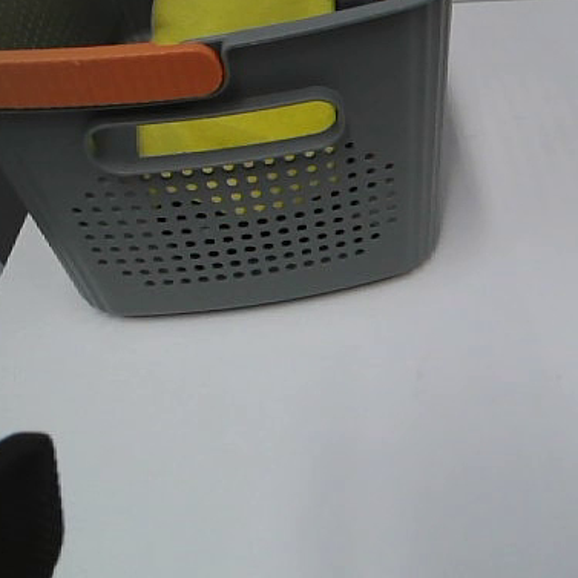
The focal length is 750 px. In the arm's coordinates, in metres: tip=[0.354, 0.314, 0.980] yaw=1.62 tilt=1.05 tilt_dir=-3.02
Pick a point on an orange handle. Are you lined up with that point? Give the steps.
Orange handle: at (48, 68)
Where the gripper would land if lowered straight down: below the picture
Offset right in the picture ≈ -0.134 m
Offset up in the picture ≈ 0.212 m
Picture right, in the arm's axes = (cos(yaw), sin(yaw)) = (cos(1.62), sin(1.62)) = (-0.049, 0.999)
Picture up, in the arm's axes = (-sin(yaw), cos(yaw)) = (-0.999, -0.049)
Move = offset right × picture right + offset up × picture up = -0.134 × (-0.049, 0.999) + 0.212 × (-0.999, -0.049) = (-0.205, -0.144) m
Target = tip + move = (0.354, 0.314) + (-0.205, -0.144) = (0.149, 0.170) m
Length of the move = √((-0.205)² + (-0.144)²) = 0.251 m
Lined up (within 0.02 m)? 0.251 ≥ 0.02, so no
